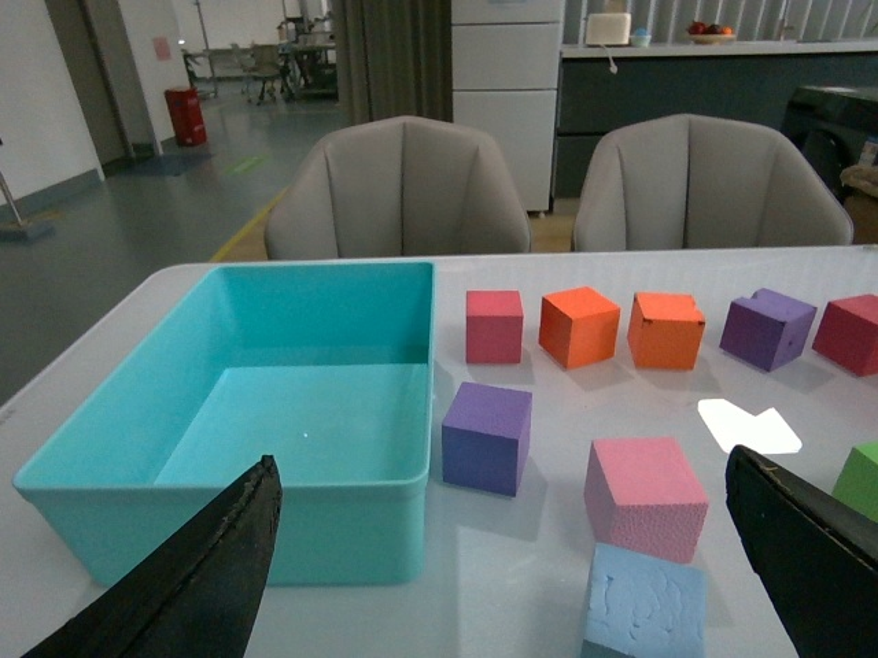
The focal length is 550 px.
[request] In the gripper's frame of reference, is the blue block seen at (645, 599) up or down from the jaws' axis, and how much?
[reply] Down by 18.6 centimetres.
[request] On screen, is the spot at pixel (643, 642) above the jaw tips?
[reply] No.
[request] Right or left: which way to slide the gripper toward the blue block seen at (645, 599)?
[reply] Right.
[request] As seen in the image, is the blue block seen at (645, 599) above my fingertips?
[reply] No.
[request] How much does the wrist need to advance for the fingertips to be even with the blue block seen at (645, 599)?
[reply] 9.6 centimetres.
